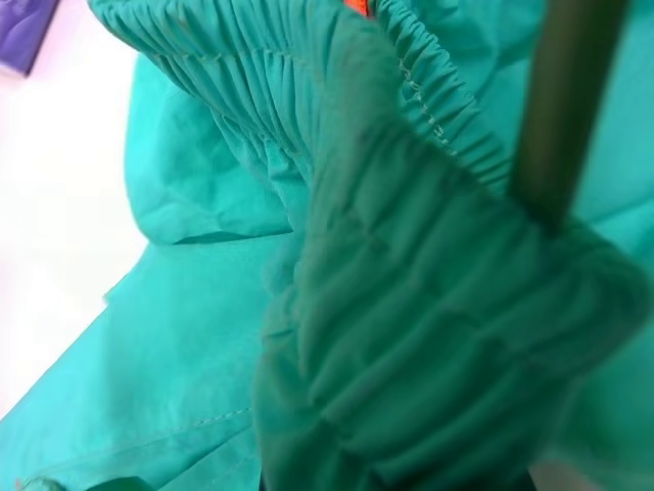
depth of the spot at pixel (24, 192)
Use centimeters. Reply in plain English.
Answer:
In camera coordinates, the spot at pixel (24, 192) has a depth of 31.8 centimeters.
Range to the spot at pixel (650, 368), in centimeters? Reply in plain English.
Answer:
The z-distance from the camera to the spot at pixel (650, 368) is 9.3 centimeters.
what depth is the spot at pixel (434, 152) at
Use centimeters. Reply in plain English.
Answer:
Looking through the camera, the spot at pixel (434, 152) is about 8.1 centimeters away.
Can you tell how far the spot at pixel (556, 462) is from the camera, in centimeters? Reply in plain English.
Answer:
The depth of the spot at pixel (556, 462) is 11.0 centimeters.
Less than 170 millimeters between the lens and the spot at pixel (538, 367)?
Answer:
Yes
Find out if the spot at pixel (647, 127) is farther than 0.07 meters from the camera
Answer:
Yes
